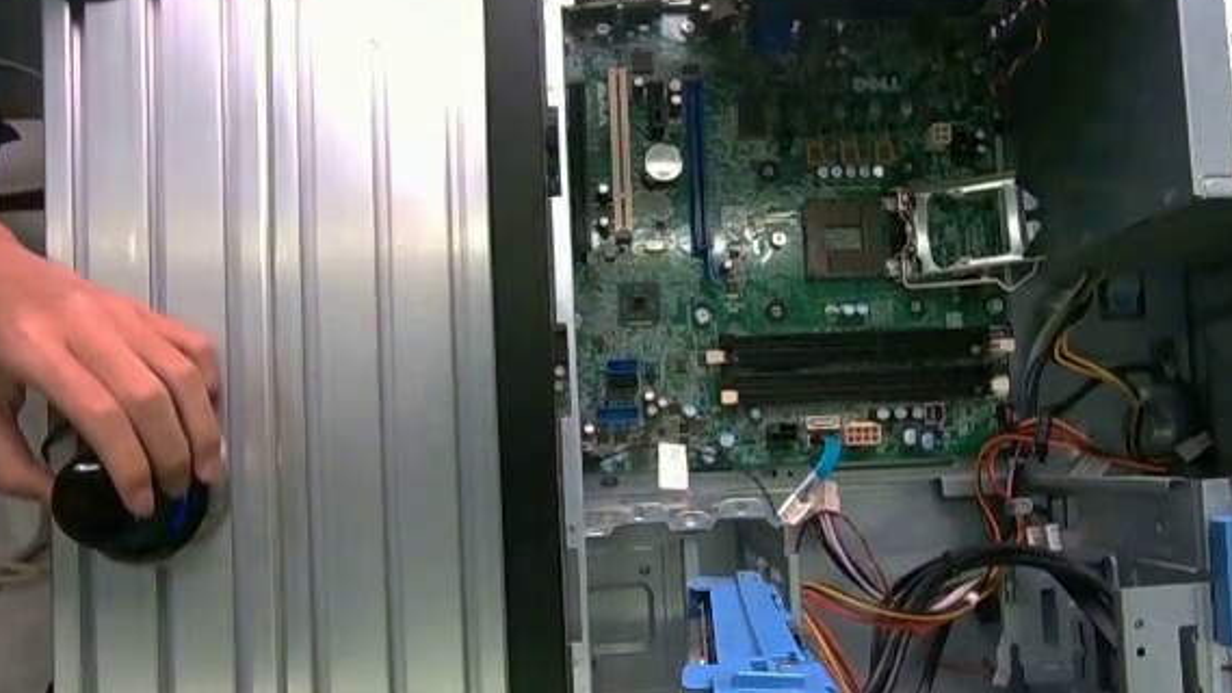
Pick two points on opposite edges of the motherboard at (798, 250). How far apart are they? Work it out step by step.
True span ≈ 23.2 cm
Opposite edges: (792, 29), (805, 462)
Span in pixels = √((805 − 792)² + (462 − 29)²) = 433 px
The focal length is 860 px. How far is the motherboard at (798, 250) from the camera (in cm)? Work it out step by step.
Distance from the camera = focal length × true span / span in pixels = 860 × 23.2 / 433 = 46.1 cm
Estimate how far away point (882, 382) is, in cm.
44.8
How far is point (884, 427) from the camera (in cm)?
44.9
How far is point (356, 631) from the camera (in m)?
0.448
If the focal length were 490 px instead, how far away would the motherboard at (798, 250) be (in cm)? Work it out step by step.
Distance from the camera = focal length × true span / span in pixels = 490 × 23.2 / 433 = 26.3 cm
